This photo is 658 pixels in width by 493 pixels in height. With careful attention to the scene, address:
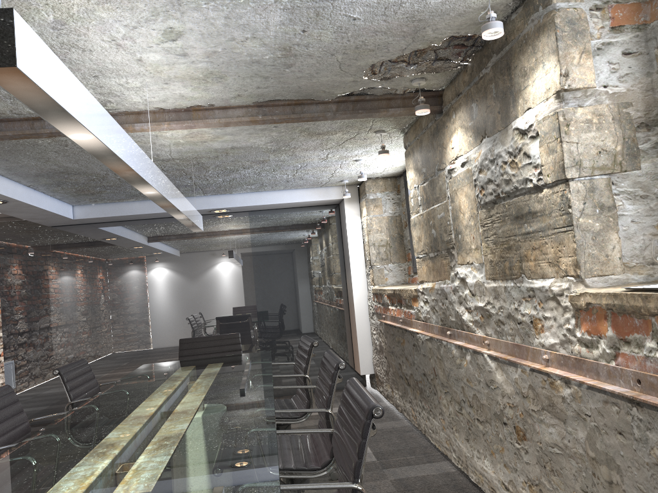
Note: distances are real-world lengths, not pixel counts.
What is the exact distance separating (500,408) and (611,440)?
89 cm

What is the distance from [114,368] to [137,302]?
727mm

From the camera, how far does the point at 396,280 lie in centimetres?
557

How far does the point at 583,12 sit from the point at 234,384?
7.20 ft

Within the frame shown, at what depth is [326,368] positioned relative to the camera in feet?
8.57

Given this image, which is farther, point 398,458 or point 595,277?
point 398,458

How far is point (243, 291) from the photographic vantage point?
6127mm

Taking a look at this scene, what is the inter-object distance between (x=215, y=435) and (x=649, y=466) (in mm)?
1300

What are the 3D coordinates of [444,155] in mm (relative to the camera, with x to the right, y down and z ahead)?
(637, -503, 3130)

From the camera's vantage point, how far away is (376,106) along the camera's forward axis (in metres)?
3.13

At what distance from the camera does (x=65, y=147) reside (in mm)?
3519

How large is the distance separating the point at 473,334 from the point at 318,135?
1718 millimetres

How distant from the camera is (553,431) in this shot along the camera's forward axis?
2141 millimetres

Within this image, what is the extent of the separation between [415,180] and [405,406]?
6.27 ft

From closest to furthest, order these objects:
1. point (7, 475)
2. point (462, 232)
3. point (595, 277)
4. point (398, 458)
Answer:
point (7, 475)
point (595, 277)
point (462, 232)
point (398, 458)

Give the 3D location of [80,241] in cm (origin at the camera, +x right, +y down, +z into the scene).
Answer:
(-261, -5, 598)

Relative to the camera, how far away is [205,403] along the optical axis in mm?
2422

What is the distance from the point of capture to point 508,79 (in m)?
2.29

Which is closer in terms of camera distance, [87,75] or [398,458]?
[87,75]

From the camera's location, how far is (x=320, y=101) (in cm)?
307

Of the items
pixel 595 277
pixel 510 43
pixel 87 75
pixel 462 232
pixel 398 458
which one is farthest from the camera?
pixel 398 458

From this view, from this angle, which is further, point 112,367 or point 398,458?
point 112,367

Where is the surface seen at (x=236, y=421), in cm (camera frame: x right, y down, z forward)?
(-33, 63, 204)
